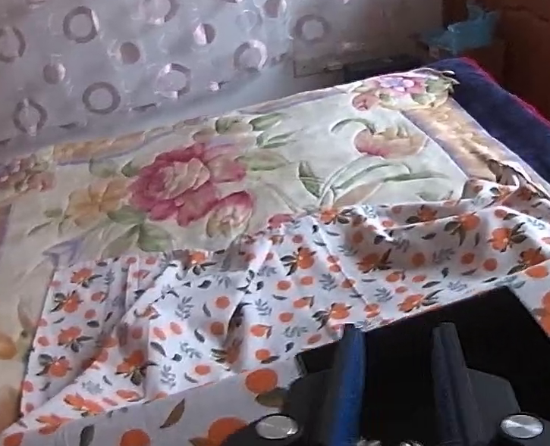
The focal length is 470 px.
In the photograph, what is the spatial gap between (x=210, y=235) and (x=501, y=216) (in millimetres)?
509

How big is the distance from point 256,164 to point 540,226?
0.609 meters

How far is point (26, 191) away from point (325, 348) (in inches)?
41.31

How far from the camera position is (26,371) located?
2.041ft

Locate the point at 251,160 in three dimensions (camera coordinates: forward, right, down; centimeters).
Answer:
(103.7, -5.5, -13.8)

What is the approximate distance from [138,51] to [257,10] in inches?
20.15

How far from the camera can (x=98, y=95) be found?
5.916 ft

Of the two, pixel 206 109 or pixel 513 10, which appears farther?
pixel 206 109

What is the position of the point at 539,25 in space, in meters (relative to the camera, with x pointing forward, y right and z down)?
(1.416, 0.939, -0.753)

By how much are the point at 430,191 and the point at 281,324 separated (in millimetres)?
400

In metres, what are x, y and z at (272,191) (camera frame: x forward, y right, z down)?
(0.935, -0.005, -0.063)

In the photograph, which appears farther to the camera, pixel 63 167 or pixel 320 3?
pixel 320 3

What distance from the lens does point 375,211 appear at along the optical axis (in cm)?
82.2

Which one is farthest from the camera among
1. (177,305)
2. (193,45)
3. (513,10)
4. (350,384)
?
(193,45)

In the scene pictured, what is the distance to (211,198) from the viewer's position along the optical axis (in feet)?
3.117

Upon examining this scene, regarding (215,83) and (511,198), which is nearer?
(511,198)

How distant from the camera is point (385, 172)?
928 mm

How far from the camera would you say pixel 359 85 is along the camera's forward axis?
4.141 feet

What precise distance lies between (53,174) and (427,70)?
109.8 cm

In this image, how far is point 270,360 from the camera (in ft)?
1.999

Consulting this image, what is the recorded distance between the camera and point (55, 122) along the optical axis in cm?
180.8

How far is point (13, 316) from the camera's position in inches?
27.95

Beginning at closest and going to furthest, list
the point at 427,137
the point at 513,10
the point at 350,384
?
the point at 350,384 < the point at 427,137 < the point at 513,10
